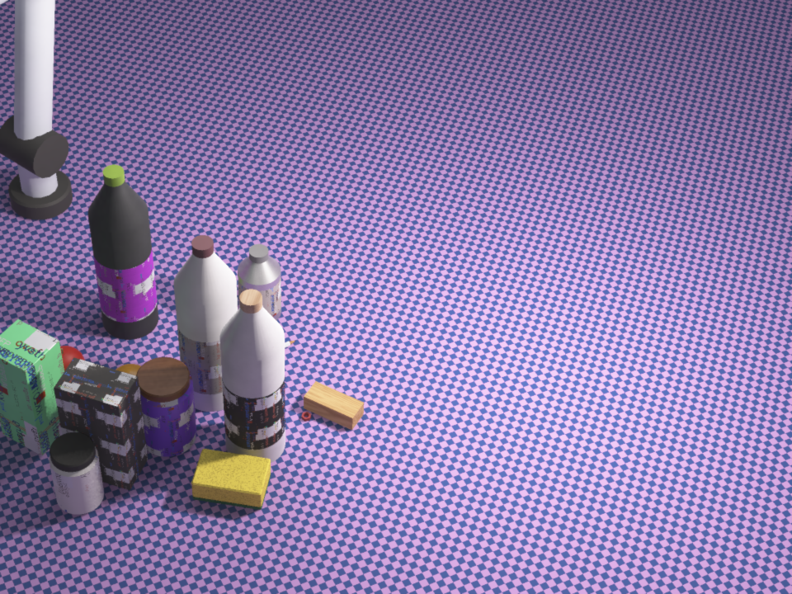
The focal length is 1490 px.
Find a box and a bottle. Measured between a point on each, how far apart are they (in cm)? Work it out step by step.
Box: pixel (30, 386), depth ≈ 205.3 cm
Bottle: pixel (123, 258), depth ≈ 220.0 cm
Difference across the image ≈ 20.7 cm
Depth difference = 220.0 − 205.3 = 14.7 cm
Distance = √(difference across the image² + depth difference²) = √(20.7² + 14.7²) = 25.4 cm
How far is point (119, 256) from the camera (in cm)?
219.5
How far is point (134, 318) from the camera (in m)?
2.294
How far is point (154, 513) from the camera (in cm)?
210.1
